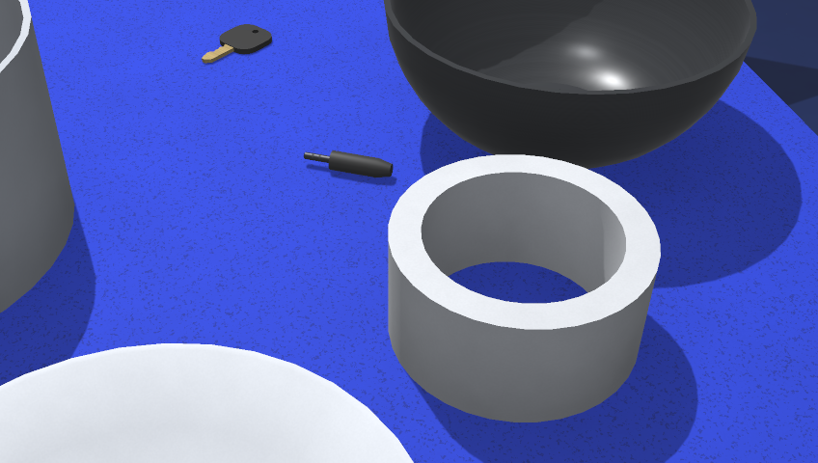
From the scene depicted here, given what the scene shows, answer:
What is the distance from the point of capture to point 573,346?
12.98 inches

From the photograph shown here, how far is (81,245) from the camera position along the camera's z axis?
0.426 metres

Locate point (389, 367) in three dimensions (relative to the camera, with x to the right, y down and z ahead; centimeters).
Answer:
(-0.8, 5.2, 37.2)

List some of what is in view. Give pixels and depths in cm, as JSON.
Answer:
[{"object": "plug", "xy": [354, 163], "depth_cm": 46.2}, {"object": "bowl", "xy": [570, 61], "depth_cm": 53.5}]

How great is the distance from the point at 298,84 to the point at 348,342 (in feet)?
0.649

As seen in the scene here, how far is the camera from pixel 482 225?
405 mm

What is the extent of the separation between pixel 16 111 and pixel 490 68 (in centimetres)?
25.5

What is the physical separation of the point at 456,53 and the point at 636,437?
248mm

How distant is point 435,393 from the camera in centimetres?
36.0

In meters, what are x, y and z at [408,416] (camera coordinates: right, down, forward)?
(0.000, 0.068, 0.354)

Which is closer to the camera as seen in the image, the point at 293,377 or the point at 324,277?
the point at 293,377

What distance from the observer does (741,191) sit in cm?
46.1

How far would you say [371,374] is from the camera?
1.212 feet

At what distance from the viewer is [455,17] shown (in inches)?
20.59

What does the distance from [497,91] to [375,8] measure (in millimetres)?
223

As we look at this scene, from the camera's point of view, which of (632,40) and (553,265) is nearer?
(553,265)

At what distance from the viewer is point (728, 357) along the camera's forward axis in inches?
14.89

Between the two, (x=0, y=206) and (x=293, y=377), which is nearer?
(x=293, y=377)
